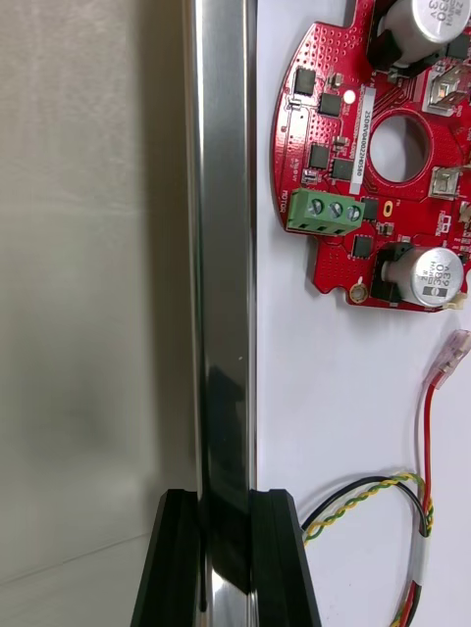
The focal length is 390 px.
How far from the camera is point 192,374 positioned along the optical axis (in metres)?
0.111

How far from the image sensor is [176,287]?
0.104 m

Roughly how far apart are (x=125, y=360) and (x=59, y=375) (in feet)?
0.055

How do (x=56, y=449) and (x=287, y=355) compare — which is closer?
(x=56, y=449)

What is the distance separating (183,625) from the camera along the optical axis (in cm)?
6.2

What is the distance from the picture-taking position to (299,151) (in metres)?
0.110

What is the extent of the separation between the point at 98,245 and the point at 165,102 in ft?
0.127

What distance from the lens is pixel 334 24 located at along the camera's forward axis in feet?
0.357

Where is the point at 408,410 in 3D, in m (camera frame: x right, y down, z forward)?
(0.069, 0.037, 0.147)

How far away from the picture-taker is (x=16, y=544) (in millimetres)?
101

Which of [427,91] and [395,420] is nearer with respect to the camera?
[427,91]

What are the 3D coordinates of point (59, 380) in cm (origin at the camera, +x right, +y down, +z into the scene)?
(-4.3, 1.7, 9.8)

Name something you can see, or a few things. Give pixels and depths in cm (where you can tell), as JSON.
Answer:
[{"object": "metal tray", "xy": [224, 246]}, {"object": "circuit board", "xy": [377, 158], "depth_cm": 12.0}]

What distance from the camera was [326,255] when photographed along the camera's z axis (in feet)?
0.388

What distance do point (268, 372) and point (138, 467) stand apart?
0.048 m

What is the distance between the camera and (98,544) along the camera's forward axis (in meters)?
0.111

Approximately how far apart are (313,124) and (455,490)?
0.504 feet

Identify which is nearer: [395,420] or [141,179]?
[141,179]
